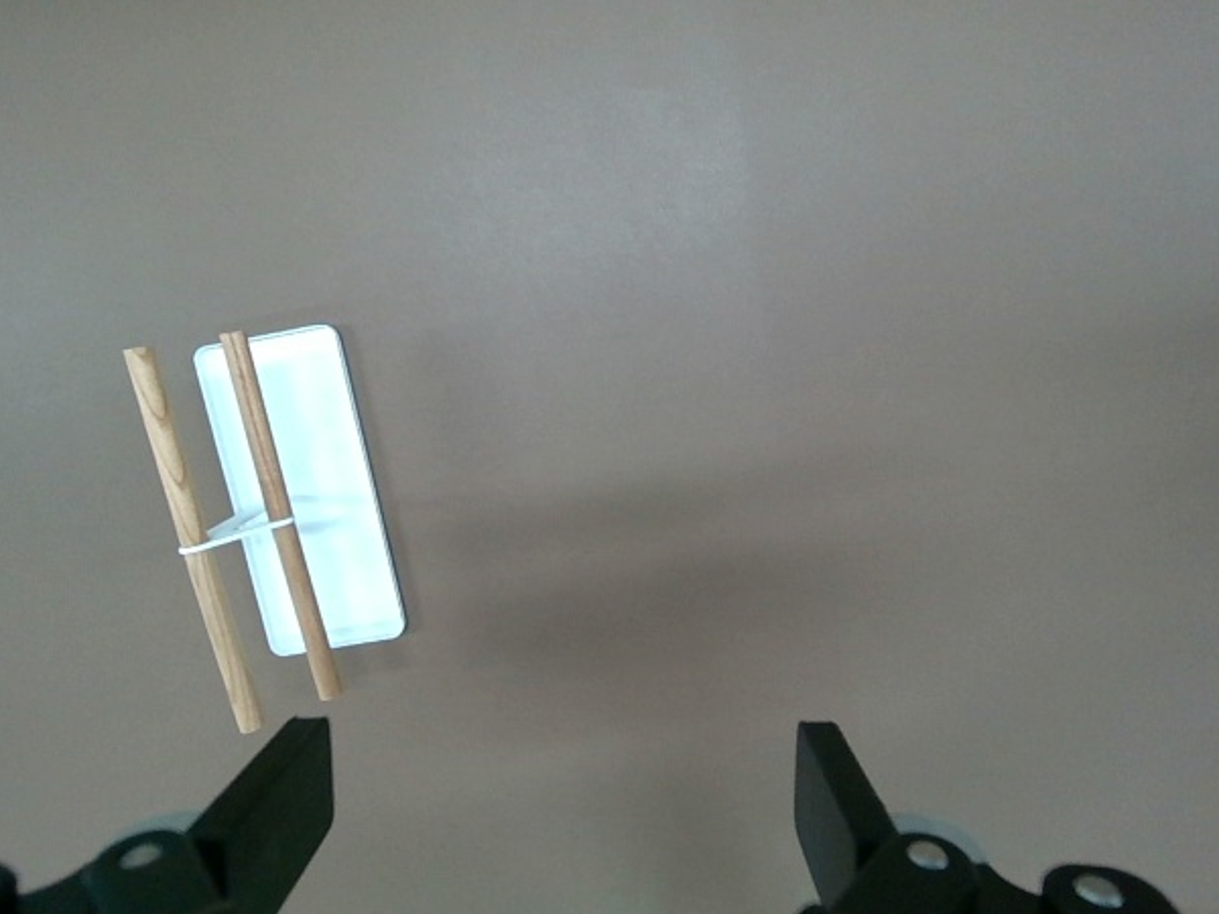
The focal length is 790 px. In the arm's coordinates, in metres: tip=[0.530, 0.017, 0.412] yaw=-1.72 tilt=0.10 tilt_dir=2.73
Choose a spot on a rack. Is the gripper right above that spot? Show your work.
Rack: at (277, 523)
Spot straight below the gripper: (618, 419)
Offset right in the image ≈ -0.209 m
Offset up in the image ≈ -0.047 m
Image right, in the arm's axes = (cos(yaw), sin(yaw)) = (cos(-1.72), sin(-1.72)) = (-0.149, -0.989)
Image up, in the arm's axes = (-sin(yaw), cos(yaw)) = (0.989, -0.149)
Move = offset right × image right + offset up × image up = -0.209 × (-0.149, -0.989) + (-0.047) × (0.989, -0.149) = (-0.015, 0.214) m
Target = tip + move = (0.530, 0.017) + (-0.015, 0.214) = (0.515, 0.231) m
Distance to move = √((-0.015)² + 0.214²) = 0.215 m
Lined up (within 0.02 m)? 0.215 ≥ 0.02, so no
